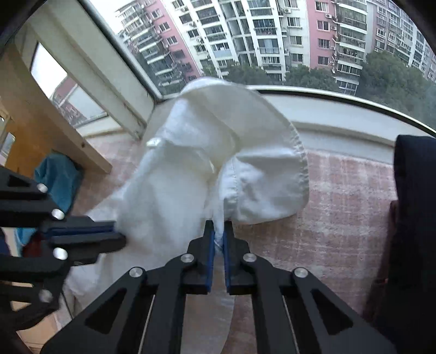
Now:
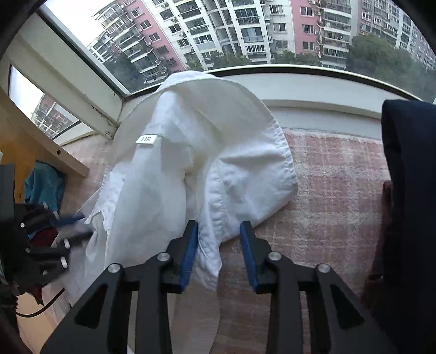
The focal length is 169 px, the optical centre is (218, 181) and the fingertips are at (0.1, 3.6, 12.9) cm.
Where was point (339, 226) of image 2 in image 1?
[353, 237]
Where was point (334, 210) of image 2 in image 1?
[349, 223]
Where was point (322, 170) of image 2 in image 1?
[341, 189]
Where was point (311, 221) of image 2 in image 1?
[331, 231]
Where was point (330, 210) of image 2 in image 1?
[346, 223]
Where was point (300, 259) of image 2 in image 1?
[319, 263]
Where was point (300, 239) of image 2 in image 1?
[321, 246]
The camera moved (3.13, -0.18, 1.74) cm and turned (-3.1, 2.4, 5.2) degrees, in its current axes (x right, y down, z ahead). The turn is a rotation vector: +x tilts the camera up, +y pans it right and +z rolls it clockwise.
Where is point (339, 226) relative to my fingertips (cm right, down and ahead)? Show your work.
In image 1: (353, 237)
Lens distortion: too large to triangulate
Depth by eye ≈ 11.6 cm
Right of the camera ≈ 10.7 cm
Down from the camera ≈ 4.0 cm
From the fingertips = (right, down, depth) − fingertips = (10.7, 4.0, 11.6) − (0.1, 3.6, 12.9) = (10.6, 0.4, -1.3) cm
Between the fingers? no
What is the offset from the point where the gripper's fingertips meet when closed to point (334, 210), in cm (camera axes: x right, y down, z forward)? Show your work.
In image 1: (349, 223)
Lens distortion: too large to triangulate
Depth by eye ≈ 12.3 cm
Right of the camera ≈ 10.4 cm
Down from the camera ≈ 2.6 cm
From the fingertips = (right, down, depth) − fingertips = (10.4, 2.6, 12.3) − (0.1, 3.6, 12.9) = (10.3, -1.0, -0.6) cm
Between the fingers? no
